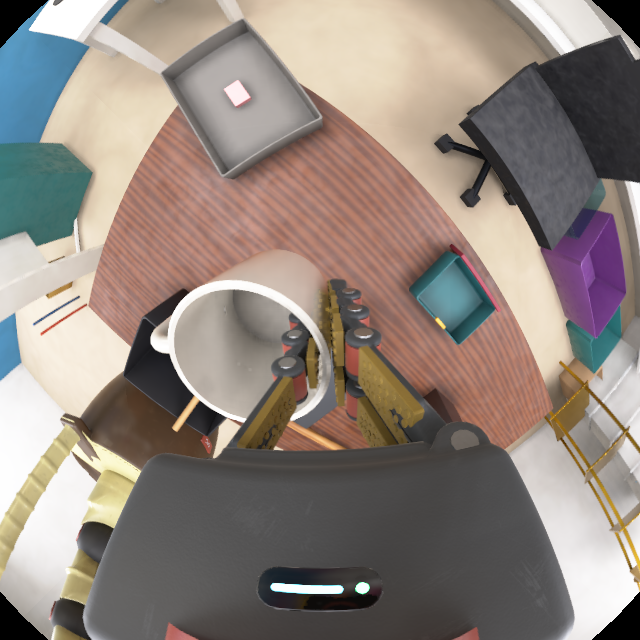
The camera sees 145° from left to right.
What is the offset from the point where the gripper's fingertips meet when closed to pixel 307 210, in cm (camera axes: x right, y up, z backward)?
(-2.5, 18.4, -22.9)

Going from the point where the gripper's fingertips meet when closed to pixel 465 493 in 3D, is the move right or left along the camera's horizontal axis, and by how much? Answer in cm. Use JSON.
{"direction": "right", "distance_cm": 2.4}

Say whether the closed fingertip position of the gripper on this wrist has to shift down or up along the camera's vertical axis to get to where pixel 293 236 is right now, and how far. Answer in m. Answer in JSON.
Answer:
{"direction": "up", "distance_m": 0.143}

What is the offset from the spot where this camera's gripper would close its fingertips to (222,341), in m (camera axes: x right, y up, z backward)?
(-0.077, -0.017, -0.010)

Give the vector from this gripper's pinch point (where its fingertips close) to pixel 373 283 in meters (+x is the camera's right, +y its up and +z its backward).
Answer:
(0.094, 0.066, -0.282)

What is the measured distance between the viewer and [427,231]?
40.6cm

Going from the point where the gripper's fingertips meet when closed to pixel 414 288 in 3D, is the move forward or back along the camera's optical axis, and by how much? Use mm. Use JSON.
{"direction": "forward", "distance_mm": 261}

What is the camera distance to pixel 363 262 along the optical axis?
435 mm

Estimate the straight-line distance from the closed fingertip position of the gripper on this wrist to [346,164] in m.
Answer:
0.32

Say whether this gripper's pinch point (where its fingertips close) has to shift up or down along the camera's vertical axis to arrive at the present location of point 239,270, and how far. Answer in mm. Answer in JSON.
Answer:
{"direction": "up", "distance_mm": 24}

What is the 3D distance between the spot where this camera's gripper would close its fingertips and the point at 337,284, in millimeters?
25

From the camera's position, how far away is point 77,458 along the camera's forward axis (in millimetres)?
377

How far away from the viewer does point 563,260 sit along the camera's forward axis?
91.1cm

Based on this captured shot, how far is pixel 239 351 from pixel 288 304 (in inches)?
4.02

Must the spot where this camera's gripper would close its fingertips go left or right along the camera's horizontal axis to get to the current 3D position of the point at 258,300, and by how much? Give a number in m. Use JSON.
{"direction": "left", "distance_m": 0.054}

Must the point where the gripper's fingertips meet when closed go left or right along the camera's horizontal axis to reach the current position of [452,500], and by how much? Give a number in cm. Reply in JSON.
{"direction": "right", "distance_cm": 2.1}

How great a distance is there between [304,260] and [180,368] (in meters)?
0.11

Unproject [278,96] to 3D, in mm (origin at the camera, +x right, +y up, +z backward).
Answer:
(-70, 375, -303)

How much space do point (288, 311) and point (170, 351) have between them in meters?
0.10

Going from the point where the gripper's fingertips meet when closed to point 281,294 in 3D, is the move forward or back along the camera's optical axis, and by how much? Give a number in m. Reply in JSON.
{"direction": "back", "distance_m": 0.063}
